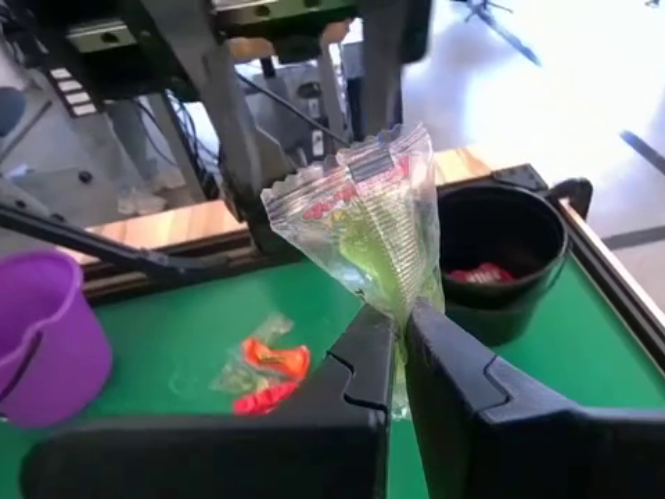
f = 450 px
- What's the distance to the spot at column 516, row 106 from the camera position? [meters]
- 2.503 meters.
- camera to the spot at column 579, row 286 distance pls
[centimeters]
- 49.7 centimeters.
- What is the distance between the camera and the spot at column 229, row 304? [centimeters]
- 57.9 centimeters.
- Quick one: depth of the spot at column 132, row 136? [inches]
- 82.6 inches.
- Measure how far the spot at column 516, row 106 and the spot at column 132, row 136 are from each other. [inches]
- 79.4 inches.
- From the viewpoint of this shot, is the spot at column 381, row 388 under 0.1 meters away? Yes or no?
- Yes.
